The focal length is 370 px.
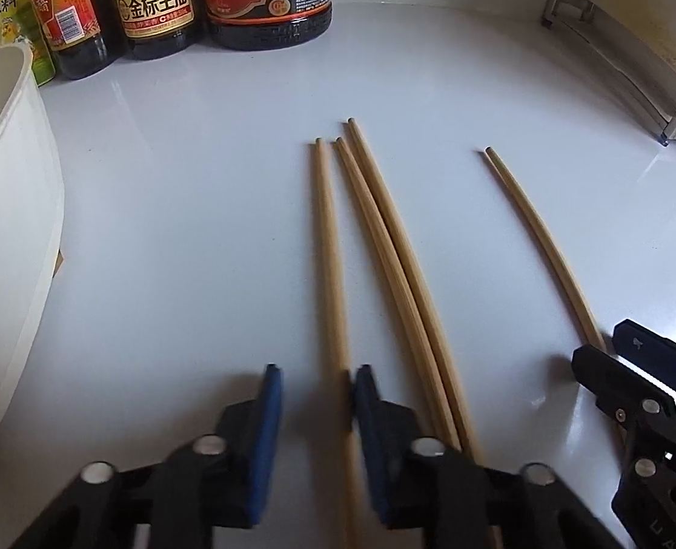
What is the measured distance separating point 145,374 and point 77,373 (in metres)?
0.03

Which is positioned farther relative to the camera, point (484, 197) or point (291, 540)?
point (484, 197)

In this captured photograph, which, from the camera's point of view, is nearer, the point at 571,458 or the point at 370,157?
the point at 571,458

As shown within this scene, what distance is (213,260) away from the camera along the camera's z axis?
0.15 metres

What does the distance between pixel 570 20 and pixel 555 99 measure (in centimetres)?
22.0

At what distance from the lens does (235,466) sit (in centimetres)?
7.2

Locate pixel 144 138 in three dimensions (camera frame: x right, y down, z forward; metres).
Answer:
(-0.112, -0.081, 0.186)

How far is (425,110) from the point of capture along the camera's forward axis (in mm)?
207

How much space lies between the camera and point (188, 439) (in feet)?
0.38

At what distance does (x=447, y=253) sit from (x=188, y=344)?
114 mm

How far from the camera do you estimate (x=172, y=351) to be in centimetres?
13.0

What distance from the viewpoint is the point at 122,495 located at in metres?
0.06

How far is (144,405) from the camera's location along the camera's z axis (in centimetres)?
11.9

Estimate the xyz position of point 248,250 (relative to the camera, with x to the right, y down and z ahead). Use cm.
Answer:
(-3.7, -1.0, 15.3)

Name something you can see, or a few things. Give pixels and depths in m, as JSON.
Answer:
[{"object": "pale counter", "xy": [197, 216], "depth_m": 0.160}, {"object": "white tub", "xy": [15, 216], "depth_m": 0.094}]

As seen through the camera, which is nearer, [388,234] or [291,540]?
[291,540]

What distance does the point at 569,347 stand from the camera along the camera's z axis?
139 mm

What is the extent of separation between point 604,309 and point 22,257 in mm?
256
